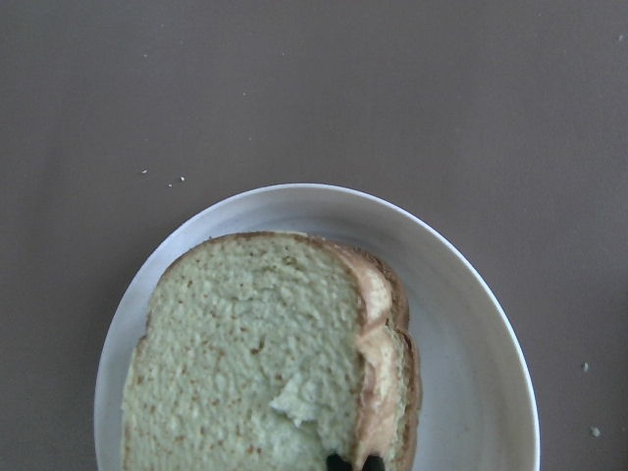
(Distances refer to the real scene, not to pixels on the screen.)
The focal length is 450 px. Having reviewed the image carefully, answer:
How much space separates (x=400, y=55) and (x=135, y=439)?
0.701ft

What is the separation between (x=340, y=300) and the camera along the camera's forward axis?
0.525ft

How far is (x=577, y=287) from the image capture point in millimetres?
190

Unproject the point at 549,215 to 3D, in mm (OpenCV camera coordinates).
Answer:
(102, -8, 198)

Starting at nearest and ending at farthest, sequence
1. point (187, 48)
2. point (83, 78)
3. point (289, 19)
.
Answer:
1. point (289, 19)
2. point (187, 48)
3. point (83, 78)

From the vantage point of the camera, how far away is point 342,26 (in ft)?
0.81

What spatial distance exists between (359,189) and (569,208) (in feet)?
0.31

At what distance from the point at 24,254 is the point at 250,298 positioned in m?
0.21

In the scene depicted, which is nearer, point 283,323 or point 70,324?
point 283,323

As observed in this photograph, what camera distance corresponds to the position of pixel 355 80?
0.787 feet

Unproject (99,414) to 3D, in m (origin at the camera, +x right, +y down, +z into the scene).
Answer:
(-0.113, 0.095, 0.238)

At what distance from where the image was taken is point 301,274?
0.17 meters

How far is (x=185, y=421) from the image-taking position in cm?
16.9

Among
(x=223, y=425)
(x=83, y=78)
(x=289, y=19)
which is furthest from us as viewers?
(x=83, y=78)

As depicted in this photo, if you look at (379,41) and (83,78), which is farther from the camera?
(83,78)

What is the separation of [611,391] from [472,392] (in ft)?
0.18

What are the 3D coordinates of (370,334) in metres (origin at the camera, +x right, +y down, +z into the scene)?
(0.019, 0.034, 0.156)

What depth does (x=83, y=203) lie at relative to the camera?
290 mm

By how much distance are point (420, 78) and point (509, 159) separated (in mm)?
61

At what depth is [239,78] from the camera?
0.868 feet

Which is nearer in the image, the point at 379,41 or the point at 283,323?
the point at 283,323

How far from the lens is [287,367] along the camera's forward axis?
16.0 centimetres

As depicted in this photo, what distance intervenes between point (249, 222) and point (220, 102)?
86mm
